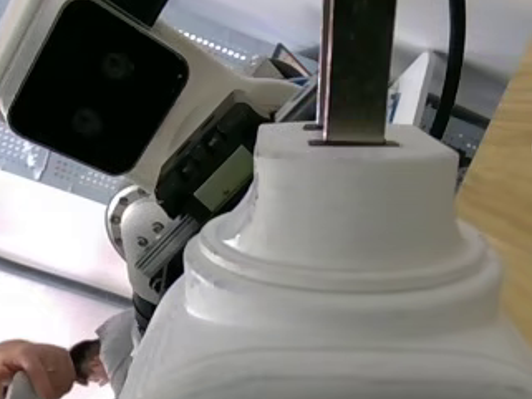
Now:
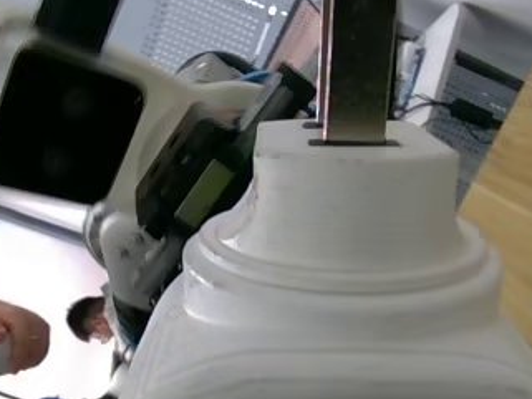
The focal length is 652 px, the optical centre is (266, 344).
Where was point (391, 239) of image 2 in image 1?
moved
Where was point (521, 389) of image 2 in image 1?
on the gripper
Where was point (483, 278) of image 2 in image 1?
on the gripper
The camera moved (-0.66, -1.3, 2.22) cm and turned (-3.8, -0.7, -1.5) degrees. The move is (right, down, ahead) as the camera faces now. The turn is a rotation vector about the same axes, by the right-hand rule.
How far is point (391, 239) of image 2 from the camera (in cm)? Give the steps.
In image 1: it moved, so can't triangulate
Depth by eye: about 6.7 cm
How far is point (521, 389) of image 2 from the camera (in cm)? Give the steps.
In image 1: it moves with the camera, so can't triangulate
Depth by eye: about 6.4 cm
